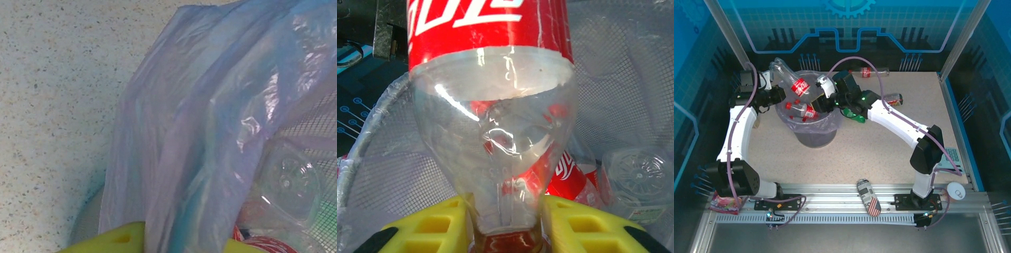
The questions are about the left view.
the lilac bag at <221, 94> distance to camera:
2.8 inches.
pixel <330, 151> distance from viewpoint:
8.6 inches.
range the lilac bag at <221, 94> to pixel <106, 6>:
14.5 inches.
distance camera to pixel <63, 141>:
13.0 inches.
